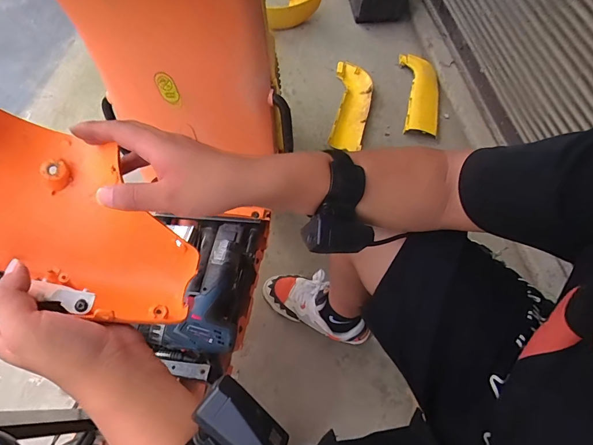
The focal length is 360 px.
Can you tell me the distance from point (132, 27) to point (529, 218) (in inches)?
21.87

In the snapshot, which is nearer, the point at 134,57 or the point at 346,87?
the point at 134,57

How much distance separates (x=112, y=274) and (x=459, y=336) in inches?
16.38

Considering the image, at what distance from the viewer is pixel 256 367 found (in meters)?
0.820

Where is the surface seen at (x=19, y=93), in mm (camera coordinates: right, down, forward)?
(-969, -453, 1257)

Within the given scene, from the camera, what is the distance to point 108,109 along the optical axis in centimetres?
67.7

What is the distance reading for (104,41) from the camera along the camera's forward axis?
536mm

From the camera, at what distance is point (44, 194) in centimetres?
35.2

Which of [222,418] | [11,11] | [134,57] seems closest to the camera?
[222,418]

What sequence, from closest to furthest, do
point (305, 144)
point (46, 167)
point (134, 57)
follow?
point (46, 167) < point (134, 57) < point (305, 144)

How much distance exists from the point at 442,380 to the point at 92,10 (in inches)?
26.88

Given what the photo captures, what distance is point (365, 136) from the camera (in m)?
1.211

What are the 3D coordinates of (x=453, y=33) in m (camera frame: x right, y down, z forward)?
(0.634, -0.764, 1.450)

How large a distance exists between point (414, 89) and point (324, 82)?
1.082 ft

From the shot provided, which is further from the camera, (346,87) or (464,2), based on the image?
(464,2)

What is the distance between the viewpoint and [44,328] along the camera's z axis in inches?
9.59

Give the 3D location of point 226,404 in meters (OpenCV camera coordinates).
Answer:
(-0.049, 0.126, 0.249)

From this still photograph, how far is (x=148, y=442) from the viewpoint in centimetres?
25.2

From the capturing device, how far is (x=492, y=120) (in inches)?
48.56

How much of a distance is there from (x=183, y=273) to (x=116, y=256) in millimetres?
71

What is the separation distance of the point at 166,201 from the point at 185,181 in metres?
0.023

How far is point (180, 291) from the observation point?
1.143 feet

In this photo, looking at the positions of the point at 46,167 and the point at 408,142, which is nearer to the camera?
the point at 46,167
